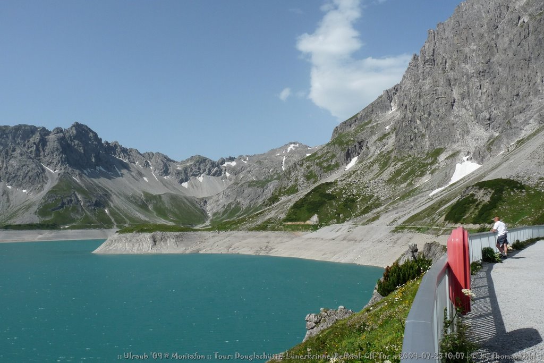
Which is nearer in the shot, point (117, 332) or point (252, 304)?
point (117, 332)

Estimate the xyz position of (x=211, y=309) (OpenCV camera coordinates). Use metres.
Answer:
(-8.61, 18.28, 56.97)

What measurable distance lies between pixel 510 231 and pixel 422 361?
101 feet

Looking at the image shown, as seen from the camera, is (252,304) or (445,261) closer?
(445,261)

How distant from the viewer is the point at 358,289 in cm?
6662

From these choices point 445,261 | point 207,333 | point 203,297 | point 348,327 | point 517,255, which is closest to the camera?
point 445,261

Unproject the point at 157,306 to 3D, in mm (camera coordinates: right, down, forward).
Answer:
(-17684, 19284, 61625)

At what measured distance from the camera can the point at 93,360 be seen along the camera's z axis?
38469 millimetres

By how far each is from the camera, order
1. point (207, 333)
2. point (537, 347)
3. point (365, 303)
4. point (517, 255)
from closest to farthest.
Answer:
point (537, 347)
point (517, 255)
point (207, 333)
point (365, 303)

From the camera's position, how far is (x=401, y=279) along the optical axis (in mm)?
28938

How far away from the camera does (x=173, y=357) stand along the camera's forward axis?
123ft

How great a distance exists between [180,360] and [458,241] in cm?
3138

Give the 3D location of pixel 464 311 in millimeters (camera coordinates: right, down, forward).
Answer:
(6543, 4404, 13555)

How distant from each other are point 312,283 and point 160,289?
95.7 feet

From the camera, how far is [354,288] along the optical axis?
68.2 m

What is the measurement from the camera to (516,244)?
104ft

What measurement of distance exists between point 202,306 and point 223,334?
1560 cm

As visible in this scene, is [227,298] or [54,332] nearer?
[54,332]

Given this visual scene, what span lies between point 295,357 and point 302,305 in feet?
129

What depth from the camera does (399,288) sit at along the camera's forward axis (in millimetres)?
23641

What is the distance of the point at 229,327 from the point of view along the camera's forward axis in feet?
153

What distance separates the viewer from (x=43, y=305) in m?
64.4

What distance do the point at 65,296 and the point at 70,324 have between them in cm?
2265
